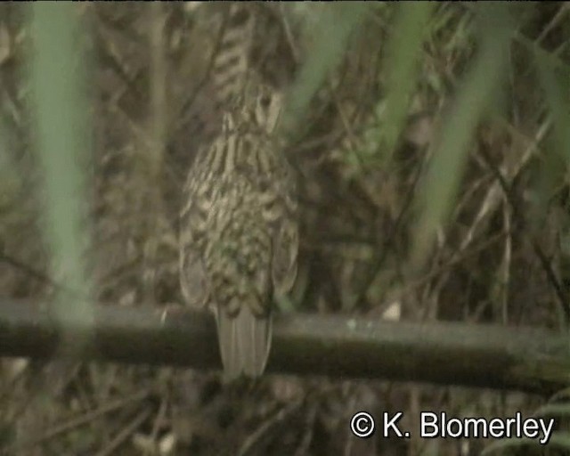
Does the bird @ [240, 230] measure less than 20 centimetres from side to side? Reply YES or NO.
YES

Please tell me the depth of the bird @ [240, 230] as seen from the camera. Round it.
About 123 centimetres from the camera.

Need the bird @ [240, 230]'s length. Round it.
It's about 24 centimetres long.

